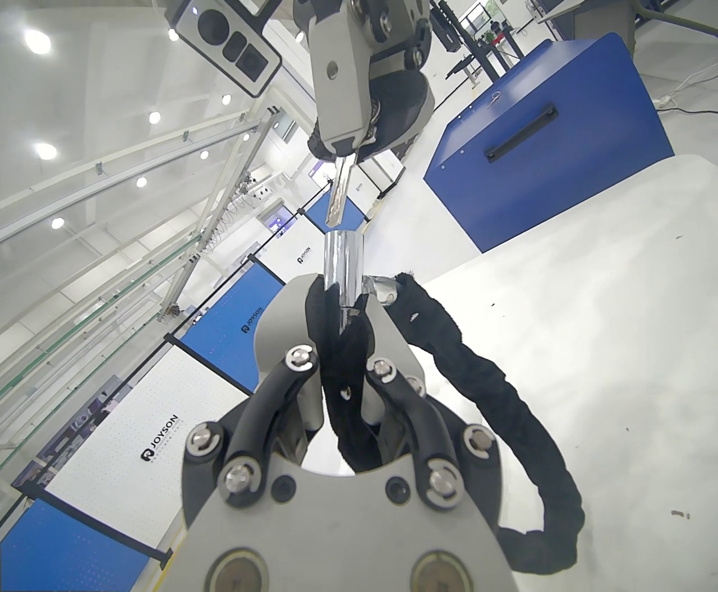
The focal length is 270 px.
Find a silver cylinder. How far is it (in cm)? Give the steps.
Pixel: (343, 247)
Opposite edges: (342, 331), (344, 230)
Apparent size = sqrt((344 - 342)^2 + (331 - 230)^2) = 101 px
True size: about 4.6 cm
Depth = focal length * true size / apparent size = 270 * 4.6 / 101 = 12.3 cm
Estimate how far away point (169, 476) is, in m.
2.231
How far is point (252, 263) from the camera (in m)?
3.577
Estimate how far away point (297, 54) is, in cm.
443.9
